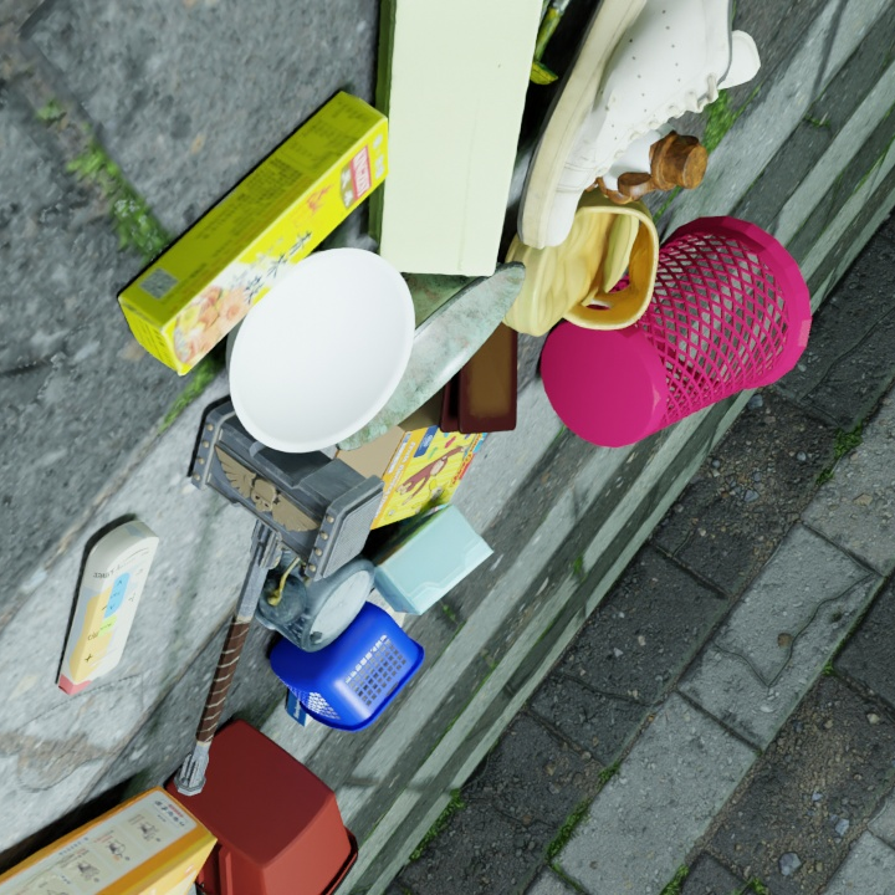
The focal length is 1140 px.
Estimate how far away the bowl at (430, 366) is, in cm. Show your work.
Opposite edges: (338, 446), (523, 268)
True span ≈ 15.6 cm
Apparent span = √((523 − 338)² + (446 − 268)²) = 257 px
Distance from the camera = focal length × true span / apparent span = 1140 × 15.6 / 257 = 69.2 cm
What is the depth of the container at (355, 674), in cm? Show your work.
Opposite edges: (286, 708), (424, 650)
True span ≈ 11.9 cm
Apparent span = √((424 − 286)² + (708 − 650)²) = 150 px
Distance from the camera = focal length × true span / apparent span = 1140 × 11.9 / 150 = 90.4 cm
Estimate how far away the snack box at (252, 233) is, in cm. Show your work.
Opposite edges: (141, 344), (379, 111)
True span ≈ 15.1 cm
Apparent span = √((379 − 141)² + (344 − 111)²) = 333 px
Distance from the camera = focal length × true span / apparent span = 1140 × 15.1 / 333 = 51.7 cm
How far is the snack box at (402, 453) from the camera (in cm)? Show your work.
Opposite edges: (442, 394), (373, 527)
True span ≈ 10.9 cm
Apparent span = √((442 − 373)² + (527 − 394)²) = 150 px
Distance from the camera = focal length × true span / apparent span = 1140 × 10.9 / 150 = 82.8 cm
